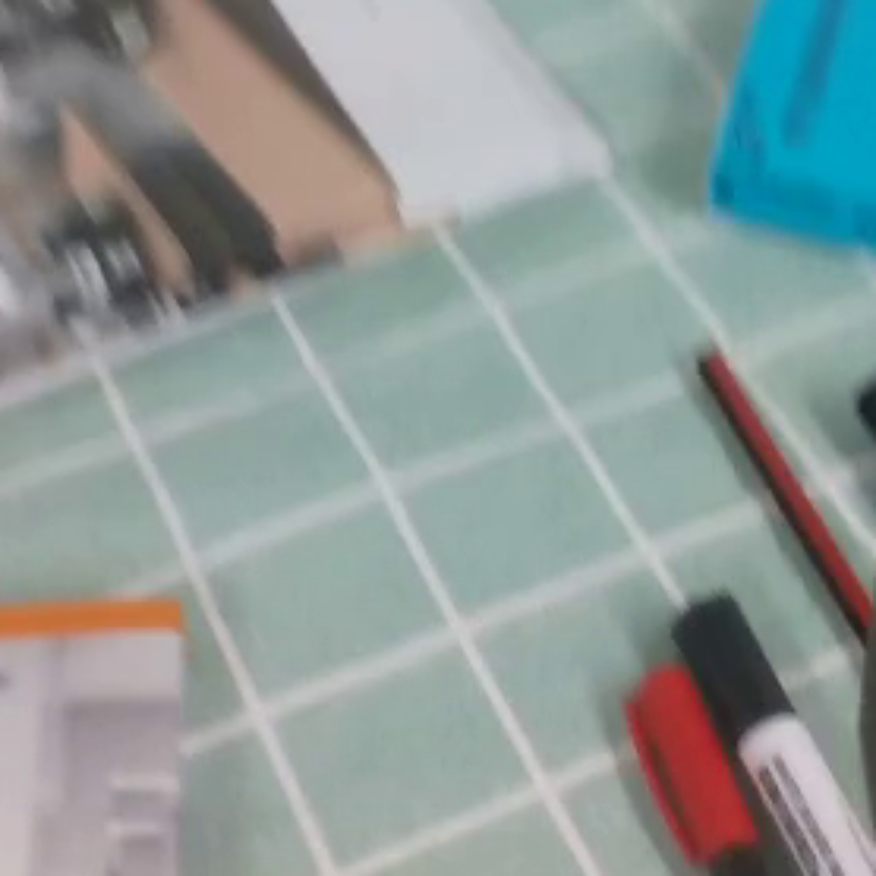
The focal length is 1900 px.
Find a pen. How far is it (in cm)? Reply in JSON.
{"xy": [679, 751], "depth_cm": 39.9}
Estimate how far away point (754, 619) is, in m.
0.431
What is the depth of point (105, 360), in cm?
48.0
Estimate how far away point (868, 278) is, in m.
0.502
